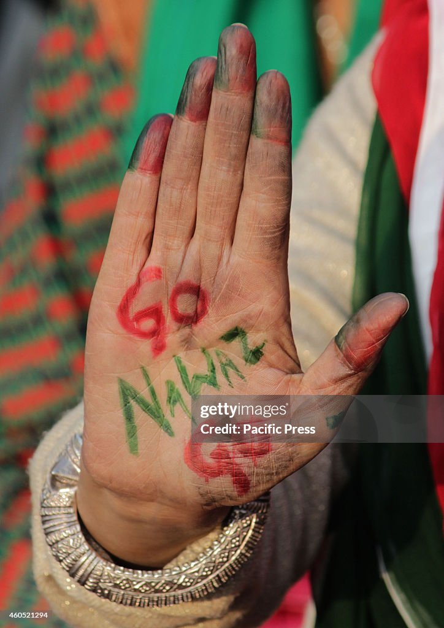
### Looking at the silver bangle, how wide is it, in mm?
around 66 mm

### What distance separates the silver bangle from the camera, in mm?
around 304 mm

